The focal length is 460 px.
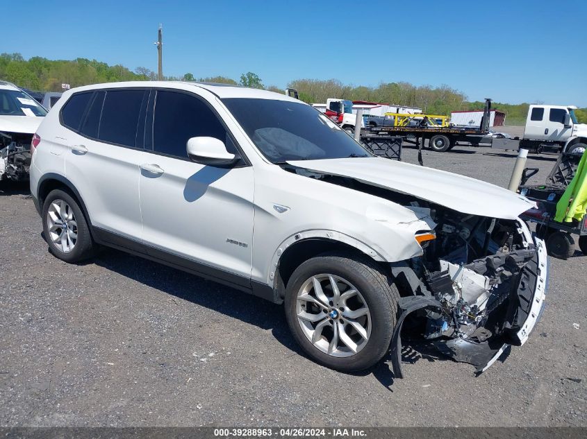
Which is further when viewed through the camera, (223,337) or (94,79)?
(94,79)

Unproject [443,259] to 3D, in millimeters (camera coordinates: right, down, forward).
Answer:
(1087, 287, 3334)

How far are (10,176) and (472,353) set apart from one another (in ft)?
25.0

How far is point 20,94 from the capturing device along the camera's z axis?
9.12 m

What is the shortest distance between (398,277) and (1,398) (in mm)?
2526

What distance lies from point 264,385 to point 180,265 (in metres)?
1.33

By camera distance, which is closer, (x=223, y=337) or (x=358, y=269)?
(x=358, y=269)

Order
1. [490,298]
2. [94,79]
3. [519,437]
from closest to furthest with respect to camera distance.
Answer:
[519,437], [490,298], [94,79]

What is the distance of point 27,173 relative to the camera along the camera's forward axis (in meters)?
7.71

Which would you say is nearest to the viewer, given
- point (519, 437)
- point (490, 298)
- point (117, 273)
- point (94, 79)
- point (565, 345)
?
point (519, 437)

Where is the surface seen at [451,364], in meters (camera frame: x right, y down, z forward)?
(1.17, 1.08, 3.43)

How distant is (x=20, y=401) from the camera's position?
107 inches

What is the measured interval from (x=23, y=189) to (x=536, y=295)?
901 centimetres

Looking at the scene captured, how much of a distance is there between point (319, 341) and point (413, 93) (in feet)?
261

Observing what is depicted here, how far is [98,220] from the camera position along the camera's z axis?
4.40 m

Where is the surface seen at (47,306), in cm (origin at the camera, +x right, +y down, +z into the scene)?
(-211, 75, 395)

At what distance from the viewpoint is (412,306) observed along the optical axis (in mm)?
2820

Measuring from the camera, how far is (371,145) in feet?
27.5

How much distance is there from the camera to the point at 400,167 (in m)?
3.97

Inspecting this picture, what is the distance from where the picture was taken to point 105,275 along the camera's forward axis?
4691mm

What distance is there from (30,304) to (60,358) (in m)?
1.03

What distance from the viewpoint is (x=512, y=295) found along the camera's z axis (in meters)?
3.12

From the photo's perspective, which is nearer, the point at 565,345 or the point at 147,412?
the point at 147,412
